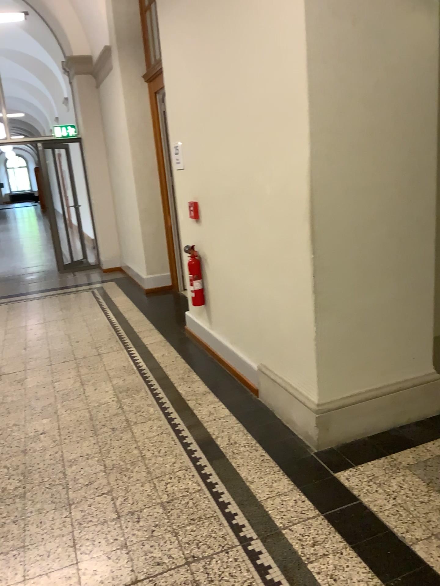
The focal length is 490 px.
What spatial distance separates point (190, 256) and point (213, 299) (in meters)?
0.44

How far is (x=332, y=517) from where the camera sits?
208 cm

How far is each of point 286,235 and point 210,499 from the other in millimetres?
1346

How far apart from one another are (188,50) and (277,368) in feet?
7.75

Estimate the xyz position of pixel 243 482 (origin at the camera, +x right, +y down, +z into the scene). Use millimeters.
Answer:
(107, 928, 2354)

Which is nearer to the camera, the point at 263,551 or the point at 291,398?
the point at 263,551

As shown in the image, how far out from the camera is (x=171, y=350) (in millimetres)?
4223

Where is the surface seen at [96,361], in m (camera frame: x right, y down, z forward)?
(-1.05, 0.59, 4.11)

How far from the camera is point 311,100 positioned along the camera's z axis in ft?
7.22

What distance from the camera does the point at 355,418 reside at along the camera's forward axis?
265 cm

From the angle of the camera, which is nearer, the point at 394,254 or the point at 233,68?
the point at 394,254

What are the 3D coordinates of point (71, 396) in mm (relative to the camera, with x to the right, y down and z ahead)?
(-1076, 753, 3496)

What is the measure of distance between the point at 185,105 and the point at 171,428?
95.0 inches

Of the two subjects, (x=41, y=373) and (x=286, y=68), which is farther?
(x=41, y=373)

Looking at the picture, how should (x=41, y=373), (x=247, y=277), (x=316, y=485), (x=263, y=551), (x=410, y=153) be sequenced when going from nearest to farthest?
(x=263, y=551)
(x=316, y=485)
(x=410, y=153)
(x=247, y=277)
(x=41, y=373)

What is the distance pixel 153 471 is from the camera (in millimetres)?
2512

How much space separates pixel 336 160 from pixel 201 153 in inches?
57.7

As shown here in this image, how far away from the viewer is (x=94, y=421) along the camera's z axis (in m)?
3.10

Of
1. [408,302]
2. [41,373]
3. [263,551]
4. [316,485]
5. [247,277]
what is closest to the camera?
[263,551]

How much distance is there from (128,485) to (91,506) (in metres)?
0.20

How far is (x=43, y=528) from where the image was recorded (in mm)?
2172

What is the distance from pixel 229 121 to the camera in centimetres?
300

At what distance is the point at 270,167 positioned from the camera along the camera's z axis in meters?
2.60
